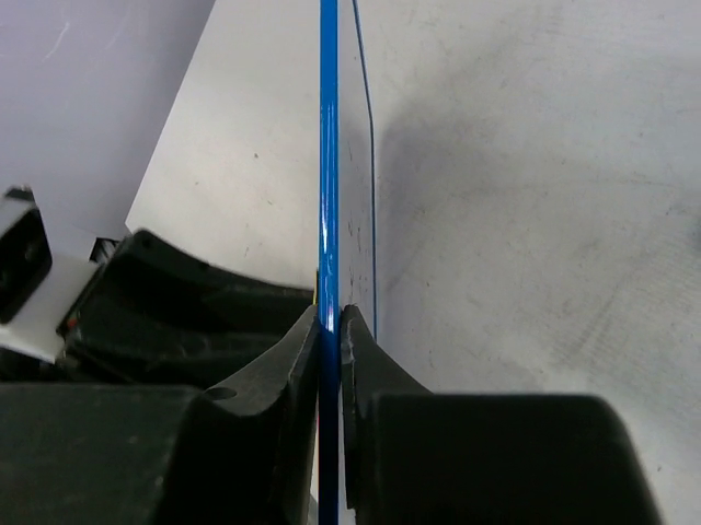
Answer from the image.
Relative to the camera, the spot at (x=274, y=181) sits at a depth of 17.7 in.
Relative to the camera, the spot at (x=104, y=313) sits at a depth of 7.6 in.
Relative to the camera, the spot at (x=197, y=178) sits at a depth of 21.8 in.
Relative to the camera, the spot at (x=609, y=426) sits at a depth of 1.3 in.
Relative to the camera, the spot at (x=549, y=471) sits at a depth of 1.2 in.
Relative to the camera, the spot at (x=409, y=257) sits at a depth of 13.0 in.
